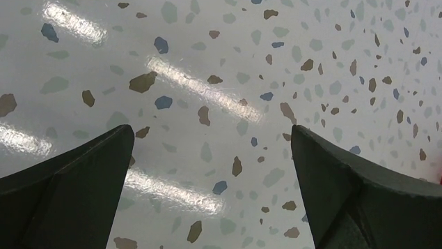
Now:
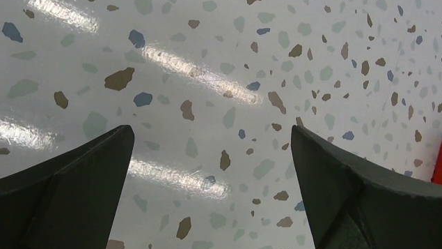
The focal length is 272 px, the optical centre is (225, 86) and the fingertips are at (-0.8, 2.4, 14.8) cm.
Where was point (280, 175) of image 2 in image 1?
[289, 185]
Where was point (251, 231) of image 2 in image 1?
[259, 239]
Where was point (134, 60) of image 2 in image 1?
[158, 65]
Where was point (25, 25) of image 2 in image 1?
[62, 27]
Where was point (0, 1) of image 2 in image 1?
[41, 3]
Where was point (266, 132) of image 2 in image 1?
[277, 142]
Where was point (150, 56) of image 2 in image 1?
[173, 62]
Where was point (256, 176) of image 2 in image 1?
[266, 184]
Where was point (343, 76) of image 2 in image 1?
[351, 91]
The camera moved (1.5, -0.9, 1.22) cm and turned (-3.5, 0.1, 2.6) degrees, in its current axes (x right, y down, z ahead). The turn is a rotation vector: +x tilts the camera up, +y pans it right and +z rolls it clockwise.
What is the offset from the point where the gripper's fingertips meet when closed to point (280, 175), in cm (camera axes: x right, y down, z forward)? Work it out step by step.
Match in image 1: (289, 185)
Lens distortion: small
Corrected for the turn = (289, 185) rotated by (3.5, -0.1, -2.6) degrees = (291, 164)
Disparity in x = 291 − 280 = 11 px
Pixels from centre = 291 − 225 = 66 px
Depth = (focal length × move right − pixels from centre × move ahead) ÷ disparity = (272 × 1.5 − 66 × 1.22) ÷ 11 = (408 − 80.52) ÷ 11 = 327.48 ÷ 11 = 29.8 cm
Right of the camera = (x − centre x) × depth ÷ focal length = (280 − 225) × 29.8 ÷ 272 = 6.0 cm
Down from the camera = (y − centre y) × depth ÷ focal length = (175 − 86) × 29.8 ÷ 272 = 9.8 cm
Offset = (right, down, depth) − fingertips = (6.0, 9.8, 29.8) − (-0.8, 2.4, 14.8) = (6.8, 7.4, 15.0) cm
Would the fingertips close on that exact spot? no
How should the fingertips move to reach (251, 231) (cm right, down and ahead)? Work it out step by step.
Match in image 1: (259, 239)
Lens distortion: small
Corrected for the turn = (259, 239) rotated by (3.5, -0.1, -2.6) degrees = (264, 216)
Disparity in y = 216 − 231 = -15 px
Pixels from centre = 216 − 86 = 130 px
Depth = (focal length × move down − pixels from centre × move ahead) ÷ disparity = (272 × (-0.9) − 130 × 1.22) ÷ (-15) = (-244.8 − 158.6) ÷ (-15) = -403.4 ÷ (-15) = 26.9 cm
Right of the camera = (x − centre x) × depth ÷ focal length = (251 − 225) × 26.9 ÷ 272 = 2.6 cm
Down from the camera = (y − centre y) × depth ÷ focal length = (231 − 86) × 26.9 ÷ 272 = 14.3 cm
Offset = (right, down, depth) − fingertips = (2.6, 14.3, 26.9) − (-0.8, 2.4, 14.8) = (3.4, 11.9, 12.1) cm
Would the fingertips close on that exact spot? no
